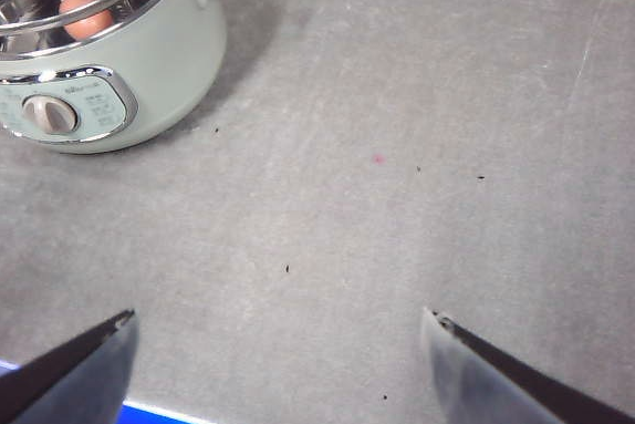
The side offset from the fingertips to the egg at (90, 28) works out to 143 millimetres to the left.
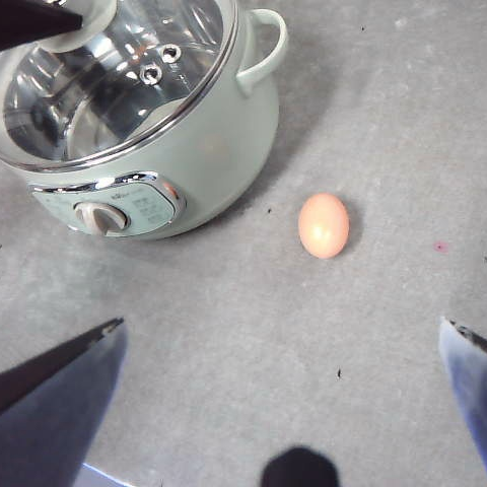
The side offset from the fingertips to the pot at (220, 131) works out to 56 millimetres to the left.
